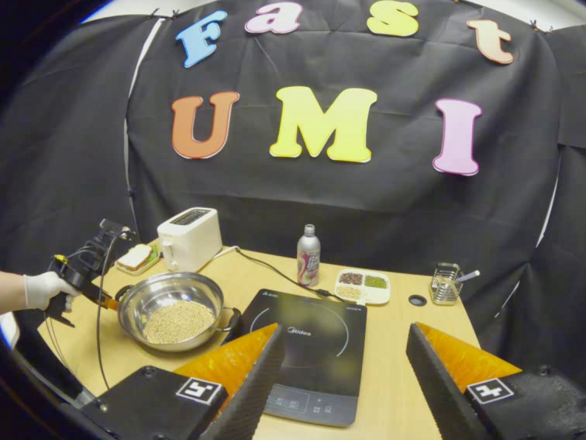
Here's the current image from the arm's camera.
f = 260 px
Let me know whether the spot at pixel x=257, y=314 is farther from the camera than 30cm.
yep
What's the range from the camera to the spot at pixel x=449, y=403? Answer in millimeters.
51mm
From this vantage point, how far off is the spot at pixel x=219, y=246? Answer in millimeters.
887mm
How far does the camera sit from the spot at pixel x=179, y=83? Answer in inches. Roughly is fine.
33in
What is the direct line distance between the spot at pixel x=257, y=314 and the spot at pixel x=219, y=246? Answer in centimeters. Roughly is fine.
43cm
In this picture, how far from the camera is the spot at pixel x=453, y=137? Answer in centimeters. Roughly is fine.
65cm
